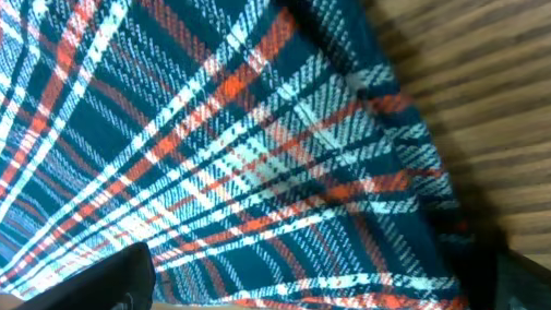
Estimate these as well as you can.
### Is it an upward or downward move in the gripper's image to point at the plaid garment near <203, 127>?
(A) up
(B) down
(A)

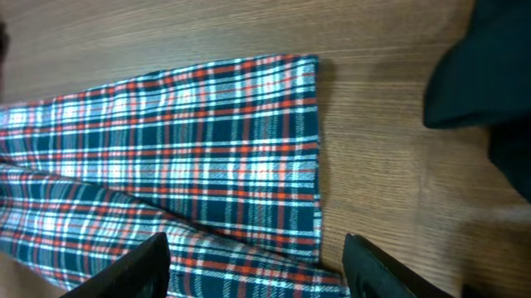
### Is it an upward or downward move in the gripper's image to point at the black garment near <478, 92>?
(A) up
(B) down
(A)

